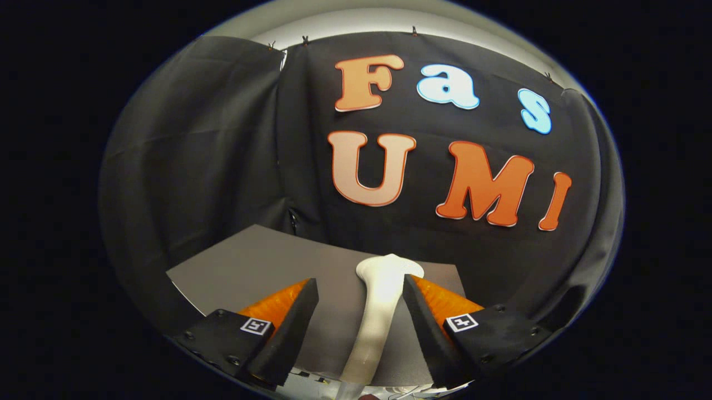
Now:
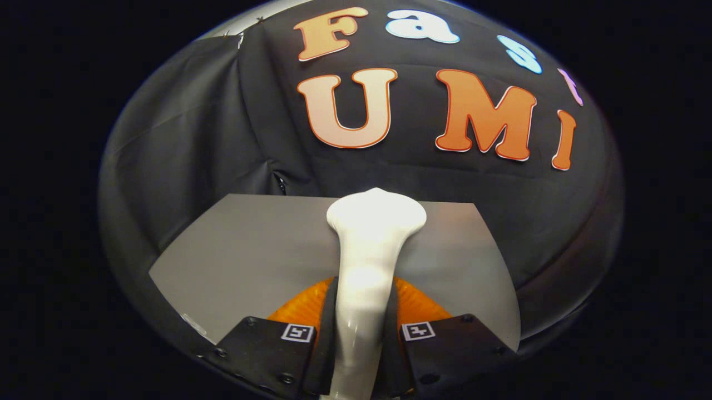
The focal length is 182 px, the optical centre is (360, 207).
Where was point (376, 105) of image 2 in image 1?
[393, 171]
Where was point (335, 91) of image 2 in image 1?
[360, 150]
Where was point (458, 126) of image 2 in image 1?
[457, 197]
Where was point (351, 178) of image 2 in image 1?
[357, 228]
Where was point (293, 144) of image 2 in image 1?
[313, 188]
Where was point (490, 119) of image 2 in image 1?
[487, 190]
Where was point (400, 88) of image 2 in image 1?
[416, 156]
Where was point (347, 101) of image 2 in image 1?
[369, 161]
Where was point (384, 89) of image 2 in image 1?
[402, 156]
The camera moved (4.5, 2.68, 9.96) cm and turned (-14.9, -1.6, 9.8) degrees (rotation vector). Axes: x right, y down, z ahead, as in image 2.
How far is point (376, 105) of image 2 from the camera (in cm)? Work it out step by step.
In image 1: (393, 171)
Lens distortion: too large to triangulate
Depth ~ 46.5 cm
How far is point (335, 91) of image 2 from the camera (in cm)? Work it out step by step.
In image 1: (360, 150)
Lens distortion: too large to triangulate
Depth ~ 45.6 cm
